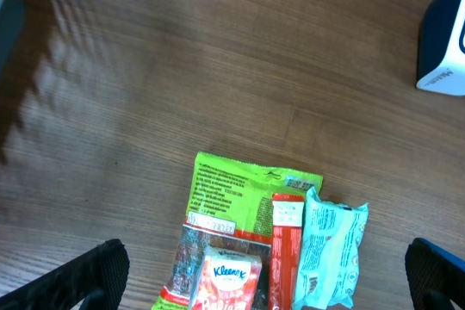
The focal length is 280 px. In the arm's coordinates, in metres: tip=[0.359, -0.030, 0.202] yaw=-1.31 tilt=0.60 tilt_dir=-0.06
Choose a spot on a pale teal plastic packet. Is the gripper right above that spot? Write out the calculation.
Pale teal plastic packet: at (335, 222)
Spot straight below the gripper: (226, 209)
Error right in the picture ≈ 0.111 m
Error up in the picture ≈ -0.013 m
Picture right, in the arm's axes = (cos(yaw), sin(yaw)) = (cos(-1.31), sin(-1.31)) = (0.258, -0.966)
Picture up, in the arm's axes = (-sin(yaw), cos(yaw)) = (0.966, 0.258)
Move = error right × picture right + error up × picture up = 0.111 × (0.258, -0.966) + (-0.013) × (0.966, 0.258) = (0.016, -0.111) m
Goal = tip + move = (0.359, -0.030) + (0.016, -0.111) = (0.375, -0.141) m
Distance to move = √(0.016² + (-0.111)²) = 0.112 m
Lined up (within 0.02 m)? 0.112 ≥ 0.02, so no
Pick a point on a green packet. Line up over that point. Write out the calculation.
Green packet: at (236, 185)
Spot straight below the gripper: (226, 209)
Error right in the picture ≈ 0.010 m
Error up in the picture ≈ 0.024 m
Picture right, in the arm's axes = (cos(yaw), sin(yaw)) = (cos(-1.31), sin(-1.31)) = (0.258, -0.966)
Picture up, in the arm's axes = (-sin(yaw), cos(yaw)) = (0.966, 0.258)
Move = error right × picture right + error up × picture up = 0.010 × (0.258, -0.966) + 0.024 × (0.966, 0.258) = (0.026, -0.003) m
Goal = tip + move = (0.359, -0.030) + (0.026, -0.003) = (0.385, -0.033) m
Distance to move = √(0.026² + (-0.003)²) = 0.026 m
Lined up before the move (within 0.02 m)? 0.026 ≥ 0.02, so no
